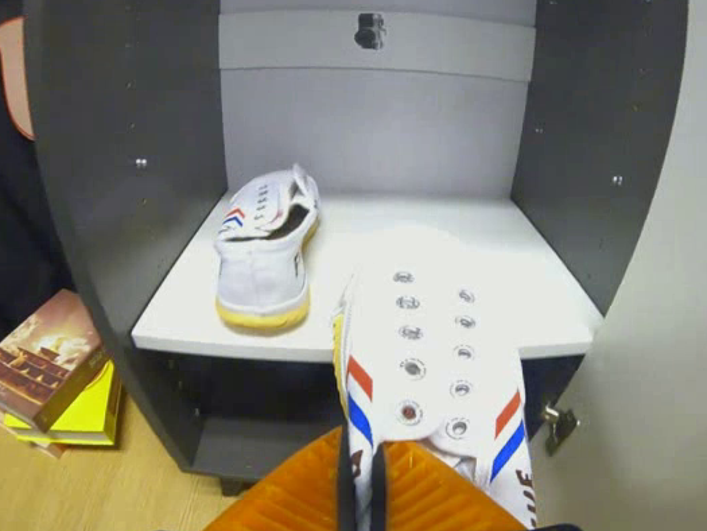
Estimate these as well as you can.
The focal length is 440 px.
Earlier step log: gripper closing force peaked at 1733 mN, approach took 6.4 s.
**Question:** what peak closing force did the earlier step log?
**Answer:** 1733 mN

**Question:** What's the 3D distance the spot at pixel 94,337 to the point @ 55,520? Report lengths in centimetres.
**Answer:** approximately 32.3 cm

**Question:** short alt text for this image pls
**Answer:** Gripper holding a white shoe at an open cabinet with another shoe inside.

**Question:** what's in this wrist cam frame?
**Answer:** An orange gripper holds a white sneaker with red and blue stripes in front of an open cabinet, where a similar shoe sits on a white shelf and books lie on the floor to the left.

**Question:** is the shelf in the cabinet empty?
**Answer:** No, there's a white shoe on its left side.

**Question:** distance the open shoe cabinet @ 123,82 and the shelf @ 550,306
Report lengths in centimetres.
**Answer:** approximately 38.8 cm

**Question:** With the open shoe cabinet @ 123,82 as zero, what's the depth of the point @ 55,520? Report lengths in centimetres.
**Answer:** approximately 11.8 cm

